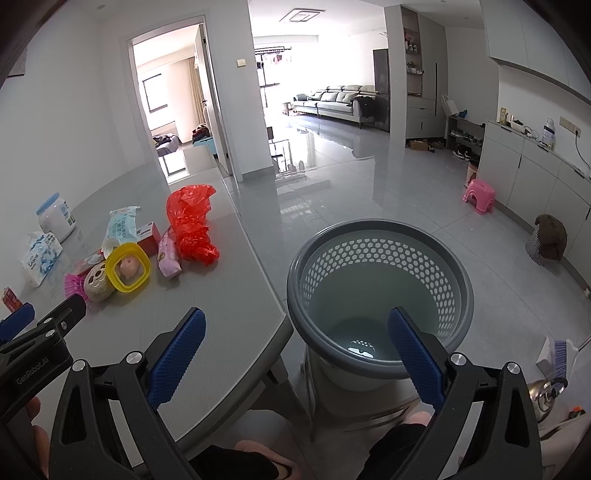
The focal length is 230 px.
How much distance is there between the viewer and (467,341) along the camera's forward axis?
814 mm

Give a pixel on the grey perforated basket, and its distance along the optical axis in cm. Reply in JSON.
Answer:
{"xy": [380, 295], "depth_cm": 43.4}

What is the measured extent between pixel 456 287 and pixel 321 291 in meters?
0.23

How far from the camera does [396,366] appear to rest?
7.53 inches

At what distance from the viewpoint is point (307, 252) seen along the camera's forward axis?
33.3 cm

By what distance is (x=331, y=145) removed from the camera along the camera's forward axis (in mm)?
3138

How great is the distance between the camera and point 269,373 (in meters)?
0.24

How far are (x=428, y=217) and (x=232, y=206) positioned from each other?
1.66 meters

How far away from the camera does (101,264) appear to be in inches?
10.70

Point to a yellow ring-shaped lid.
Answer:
(127, 271)

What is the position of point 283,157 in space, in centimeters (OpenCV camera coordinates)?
(-18.1, -128.3, 289.9)

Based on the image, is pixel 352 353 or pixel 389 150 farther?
pixel 389 150

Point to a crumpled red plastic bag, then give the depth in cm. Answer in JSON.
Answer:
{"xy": [192, 225], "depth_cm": 31.5}

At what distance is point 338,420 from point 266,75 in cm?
721.1

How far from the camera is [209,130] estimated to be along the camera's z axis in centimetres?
336.3

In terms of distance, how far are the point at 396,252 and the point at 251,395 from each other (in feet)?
1.09

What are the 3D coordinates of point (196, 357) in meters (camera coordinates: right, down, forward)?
(-0.104, 0.111, 0.202)

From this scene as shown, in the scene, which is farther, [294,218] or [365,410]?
[294,218]

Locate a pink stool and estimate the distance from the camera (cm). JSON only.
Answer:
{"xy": [478, 195], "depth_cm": 151.9}

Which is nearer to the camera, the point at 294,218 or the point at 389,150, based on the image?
the point at 294,218

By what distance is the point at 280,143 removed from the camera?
3.49 metres
